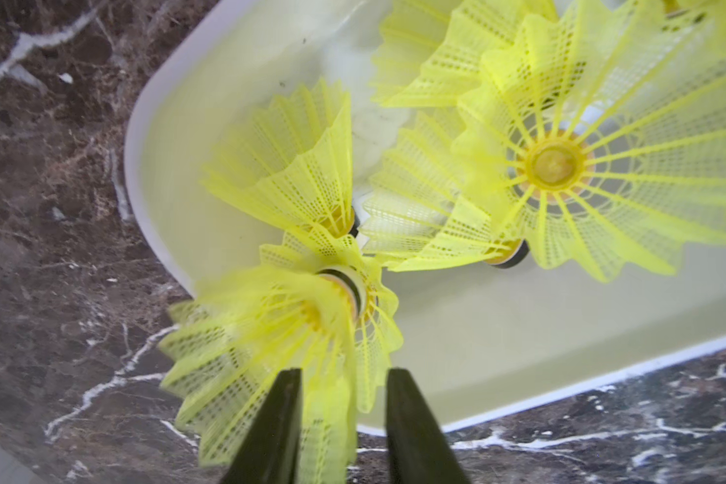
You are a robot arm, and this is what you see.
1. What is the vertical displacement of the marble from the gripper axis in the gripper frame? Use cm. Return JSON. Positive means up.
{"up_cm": 9.4}
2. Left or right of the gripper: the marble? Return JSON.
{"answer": "left"}
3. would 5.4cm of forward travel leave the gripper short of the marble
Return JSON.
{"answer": true}
